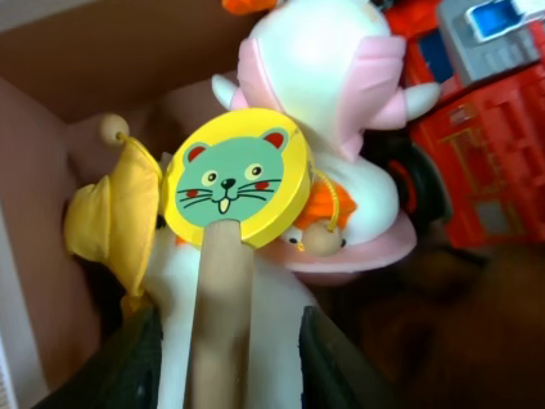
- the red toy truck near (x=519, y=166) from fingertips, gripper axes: right 8.0 cm / up 2.5 cm / forward 3.4 cm
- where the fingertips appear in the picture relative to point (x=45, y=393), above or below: above
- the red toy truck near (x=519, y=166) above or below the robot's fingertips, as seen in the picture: above
